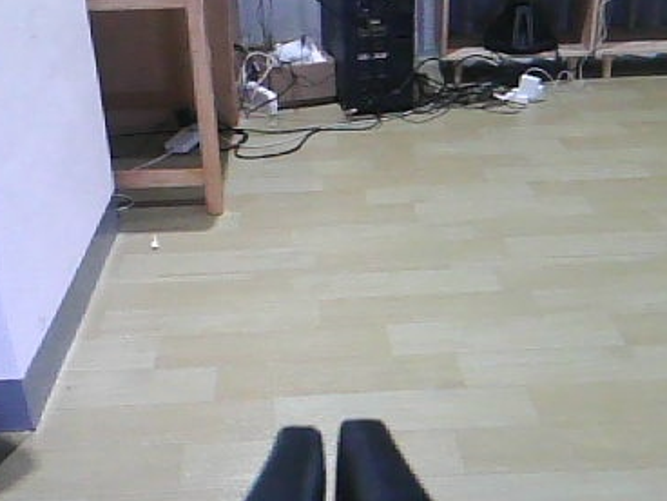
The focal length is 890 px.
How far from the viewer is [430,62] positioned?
3.55 meters

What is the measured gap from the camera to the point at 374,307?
77.62 inches

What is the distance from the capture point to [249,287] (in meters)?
2.08

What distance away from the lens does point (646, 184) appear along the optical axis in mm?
2555

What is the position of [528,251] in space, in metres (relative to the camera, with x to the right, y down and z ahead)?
(0.483, 0.003, 2.203)

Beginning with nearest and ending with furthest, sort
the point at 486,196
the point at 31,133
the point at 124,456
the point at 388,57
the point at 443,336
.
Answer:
1. the point at 124,456
2. the point at 31,133
3. the point at 443,336
4. the point at 486,196
5. the point at 388,57

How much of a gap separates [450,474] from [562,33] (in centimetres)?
249.0

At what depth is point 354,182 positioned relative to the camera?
2643 mm

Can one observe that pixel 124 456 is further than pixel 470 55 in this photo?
No

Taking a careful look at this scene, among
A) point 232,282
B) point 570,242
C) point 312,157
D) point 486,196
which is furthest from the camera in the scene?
point 312,157

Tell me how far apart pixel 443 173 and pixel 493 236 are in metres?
0.46

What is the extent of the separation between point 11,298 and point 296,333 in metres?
0.60

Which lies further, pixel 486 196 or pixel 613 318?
pixel 486 196

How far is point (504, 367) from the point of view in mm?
1746

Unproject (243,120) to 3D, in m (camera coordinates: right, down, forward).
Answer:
(-0.321, -0.467, 3.224)

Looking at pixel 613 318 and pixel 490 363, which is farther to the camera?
pixel 613 318

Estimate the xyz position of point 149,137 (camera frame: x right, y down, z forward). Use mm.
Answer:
(-630, -389, 3072)

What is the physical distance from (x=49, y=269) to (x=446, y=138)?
158.5 cm

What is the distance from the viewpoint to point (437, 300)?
199.7cm

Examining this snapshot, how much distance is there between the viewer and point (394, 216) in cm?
241.3

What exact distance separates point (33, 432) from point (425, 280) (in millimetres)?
928

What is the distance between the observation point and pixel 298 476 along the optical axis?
99 mm

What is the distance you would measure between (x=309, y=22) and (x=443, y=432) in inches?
87.04
